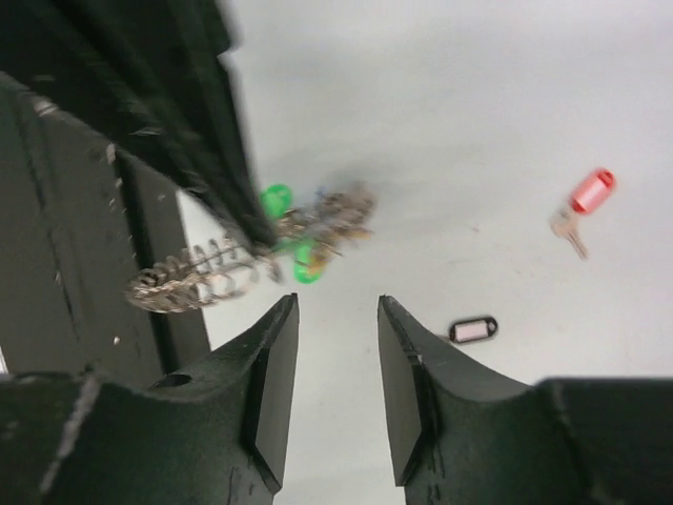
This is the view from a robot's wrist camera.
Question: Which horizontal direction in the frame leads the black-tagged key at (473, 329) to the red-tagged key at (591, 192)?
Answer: Right

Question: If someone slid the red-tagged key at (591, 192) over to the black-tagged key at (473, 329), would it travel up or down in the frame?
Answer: Down

